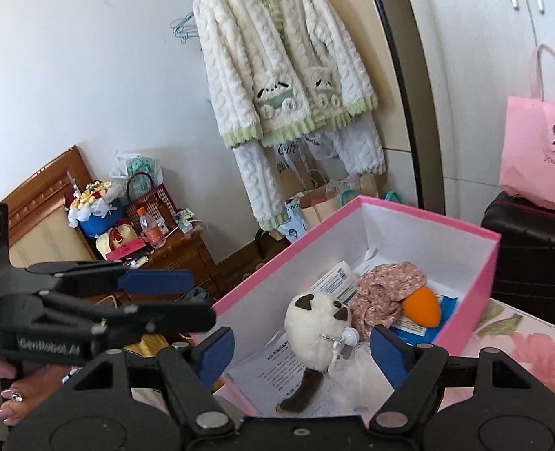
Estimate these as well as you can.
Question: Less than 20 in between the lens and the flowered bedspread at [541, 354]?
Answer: yes

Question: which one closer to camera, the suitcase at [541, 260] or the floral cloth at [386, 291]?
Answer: Closer: the floral cloth

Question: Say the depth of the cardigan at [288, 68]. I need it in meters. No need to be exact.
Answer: The cardigan at [288, 68] sits about 0.87 m away.

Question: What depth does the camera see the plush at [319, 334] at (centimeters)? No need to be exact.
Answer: The plush at [319, 334] sits about 29 cm away.

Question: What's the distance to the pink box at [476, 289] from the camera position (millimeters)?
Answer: 233 mm.

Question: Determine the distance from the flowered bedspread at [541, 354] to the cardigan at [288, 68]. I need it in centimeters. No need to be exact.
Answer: Close to 95 cm.

